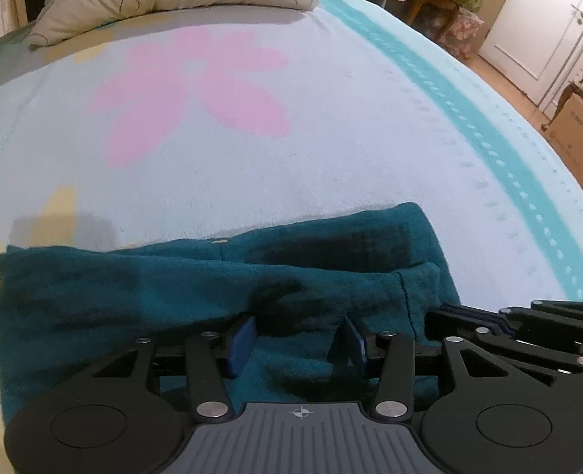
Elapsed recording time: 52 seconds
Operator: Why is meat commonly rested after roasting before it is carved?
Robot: Resting allows the meat to retain more of its juices when it is carved.
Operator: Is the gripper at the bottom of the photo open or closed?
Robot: The gripper is open, with a gap between its two fingers.
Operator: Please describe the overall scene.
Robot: A dark teal fabric item lies on a pale sheet decorated with pink and yellow flower shapes and a light turquoise border. A black gripper reaches in over the fabric from the bottom of the view. Part of a brown floor and a white door or panel can be seen in the upper right corner.
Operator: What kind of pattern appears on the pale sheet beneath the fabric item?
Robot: Large flower shapes
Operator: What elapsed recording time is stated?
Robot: 52 seconds
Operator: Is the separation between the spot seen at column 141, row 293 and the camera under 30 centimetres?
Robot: Yes
